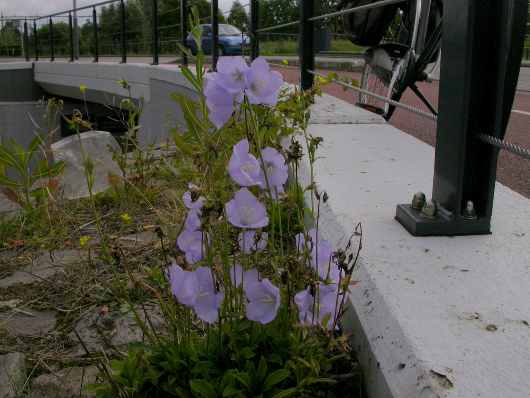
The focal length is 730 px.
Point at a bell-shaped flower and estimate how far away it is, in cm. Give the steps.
Position in the image: (206, 295)
Edge pixels: (203, 267), (210, 323)
Size in the image = sqrt((210 - 203)^2 + (323 - 267)^2) = 56 px
Physical size ≈ 5.5 cm
Distance = focal length * physical size / size in the image = 730 * 5.5 / 56 = 71.7 cm
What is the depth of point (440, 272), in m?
0.824
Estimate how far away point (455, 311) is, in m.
0.758
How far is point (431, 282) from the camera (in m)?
0.805
